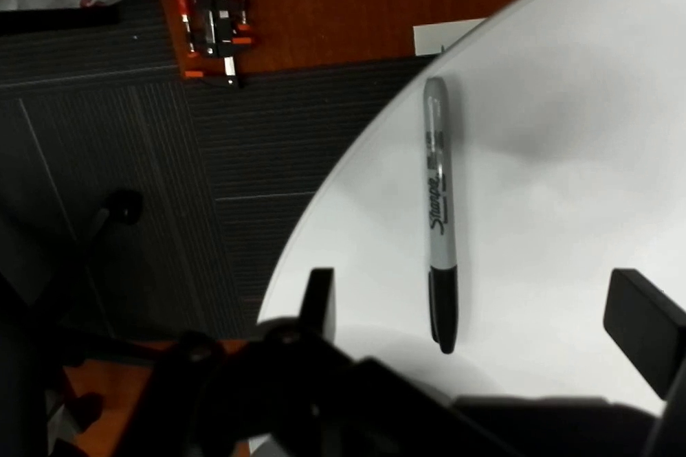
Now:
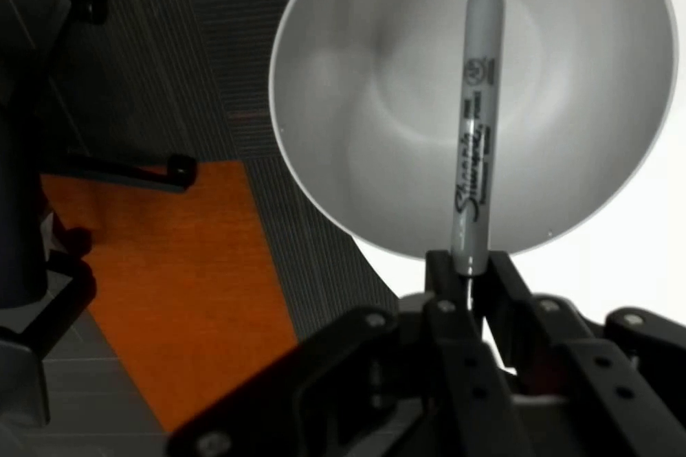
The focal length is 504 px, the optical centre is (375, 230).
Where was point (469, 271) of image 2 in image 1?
moved
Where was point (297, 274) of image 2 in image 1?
hidden
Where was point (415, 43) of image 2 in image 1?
hidden
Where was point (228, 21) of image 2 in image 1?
[246, 222]
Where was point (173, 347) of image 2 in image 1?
out of view
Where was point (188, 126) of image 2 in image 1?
[204, 306]
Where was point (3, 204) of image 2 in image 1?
[13, 422]
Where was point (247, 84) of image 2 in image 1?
[261, 273]
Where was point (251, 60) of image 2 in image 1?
[265, 254]
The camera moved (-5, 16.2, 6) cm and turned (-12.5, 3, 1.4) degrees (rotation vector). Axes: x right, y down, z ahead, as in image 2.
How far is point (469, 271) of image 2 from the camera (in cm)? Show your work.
Match in image 1: it moved, so can't triangulate
Depth by eye ≈ 15.7 cm
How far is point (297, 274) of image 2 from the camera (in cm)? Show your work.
Match in image 1: hidden, so can't triangulate
Depth by eye ≈ 134.3 cm
